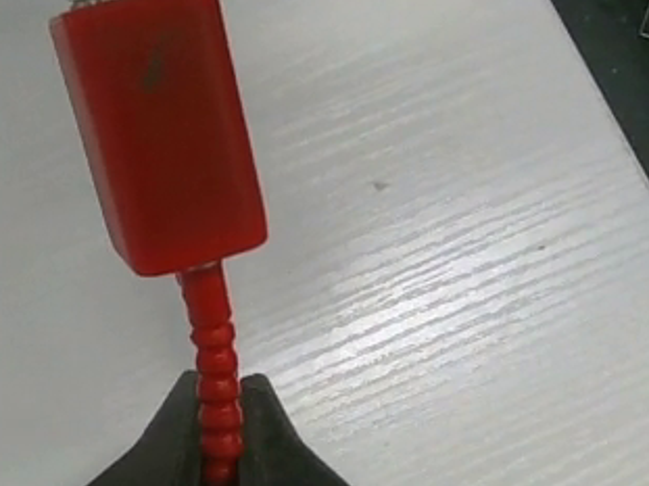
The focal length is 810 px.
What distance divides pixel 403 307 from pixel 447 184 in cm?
3.5

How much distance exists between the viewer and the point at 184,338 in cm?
20.4

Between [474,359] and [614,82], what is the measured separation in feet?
0.325

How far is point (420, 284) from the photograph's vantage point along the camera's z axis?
0.214 metres

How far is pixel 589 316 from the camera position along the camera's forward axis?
0.217 meters

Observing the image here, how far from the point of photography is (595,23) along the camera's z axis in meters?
0.255

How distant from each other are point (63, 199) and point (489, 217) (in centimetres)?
11.2

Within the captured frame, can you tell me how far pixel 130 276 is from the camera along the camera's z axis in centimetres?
20.6

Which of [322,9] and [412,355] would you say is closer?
[412,355]

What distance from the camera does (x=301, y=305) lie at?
0.686 ft

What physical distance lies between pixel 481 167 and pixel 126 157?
0.489 feet

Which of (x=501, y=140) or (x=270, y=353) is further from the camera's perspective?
(x=501, y=140)

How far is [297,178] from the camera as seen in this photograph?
21.7 cm

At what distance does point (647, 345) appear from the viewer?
0.217 metres

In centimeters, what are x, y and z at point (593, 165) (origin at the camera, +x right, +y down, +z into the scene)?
(7.2, -2.0, 22.7)

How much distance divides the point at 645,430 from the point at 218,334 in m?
0.151

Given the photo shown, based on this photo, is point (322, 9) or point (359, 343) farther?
point (322, 9)

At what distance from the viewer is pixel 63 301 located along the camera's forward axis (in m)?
0.202

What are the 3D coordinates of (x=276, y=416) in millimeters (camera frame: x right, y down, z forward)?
(-7, 25, 118)

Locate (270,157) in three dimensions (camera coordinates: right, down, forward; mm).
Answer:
(-15, -22, 217)

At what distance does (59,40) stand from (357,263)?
13.5cm
